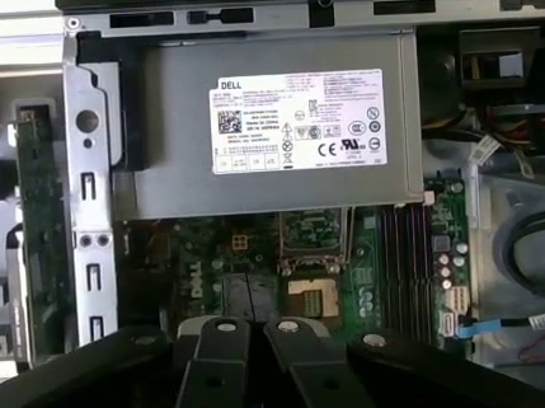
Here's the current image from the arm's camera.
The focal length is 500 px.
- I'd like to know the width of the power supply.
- 7.6 centimetres.
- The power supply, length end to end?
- 12.1 centimetres.
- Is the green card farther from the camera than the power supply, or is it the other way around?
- The green card.
